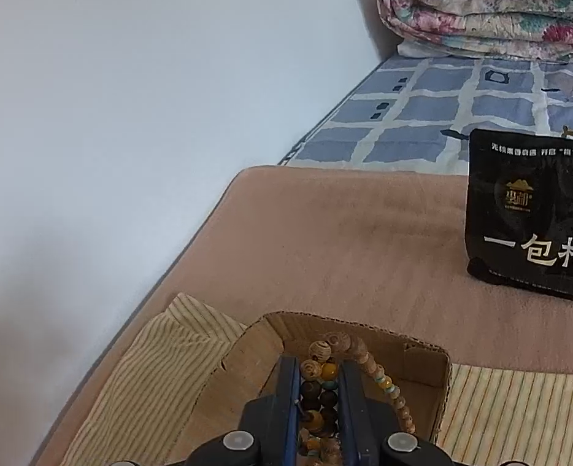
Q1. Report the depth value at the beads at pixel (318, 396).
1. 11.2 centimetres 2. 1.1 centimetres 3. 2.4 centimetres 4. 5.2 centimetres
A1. 1.

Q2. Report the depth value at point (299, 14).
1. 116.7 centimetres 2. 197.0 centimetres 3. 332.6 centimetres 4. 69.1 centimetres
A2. 4.

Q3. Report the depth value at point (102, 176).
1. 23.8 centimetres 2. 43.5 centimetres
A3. 2.

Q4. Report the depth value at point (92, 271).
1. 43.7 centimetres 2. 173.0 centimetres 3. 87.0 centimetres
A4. 1.

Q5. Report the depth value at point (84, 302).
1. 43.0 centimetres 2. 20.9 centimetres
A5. 1.

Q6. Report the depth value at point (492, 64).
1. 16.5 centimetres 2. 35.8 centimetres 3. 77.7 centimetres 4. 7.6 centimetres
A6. 3.

